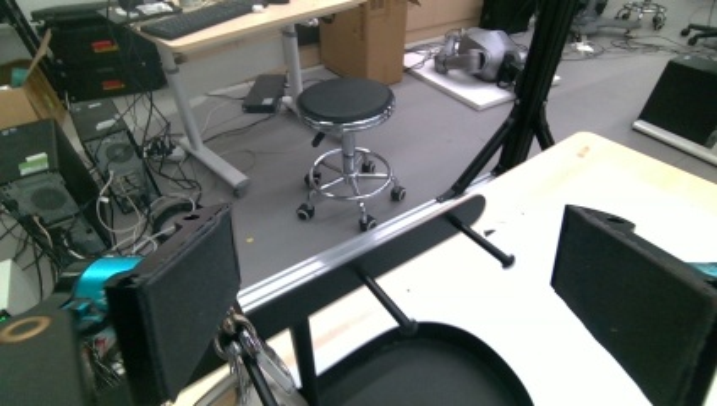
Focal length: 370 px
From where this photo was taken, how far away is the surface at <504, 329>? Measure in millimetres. 361 mm
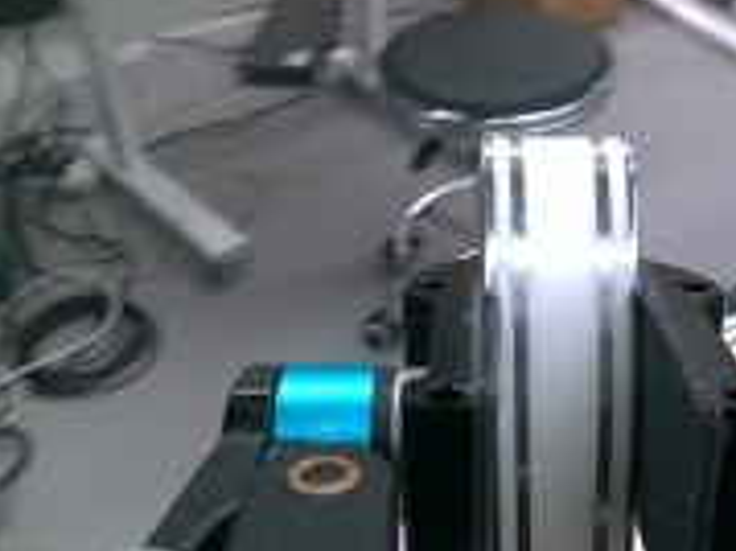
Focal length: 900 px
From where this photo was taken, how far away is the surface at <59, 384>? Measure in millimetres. 1403 mm
